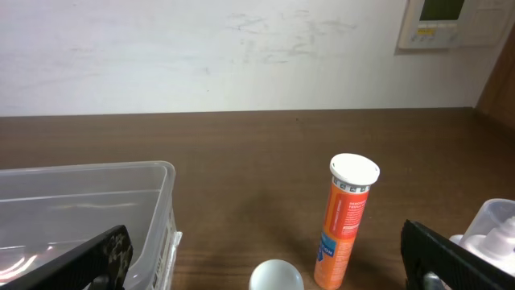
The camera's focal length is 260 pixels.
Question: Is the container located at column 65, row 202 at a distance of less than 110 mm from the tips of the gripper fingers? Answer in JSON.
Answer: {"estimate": false}

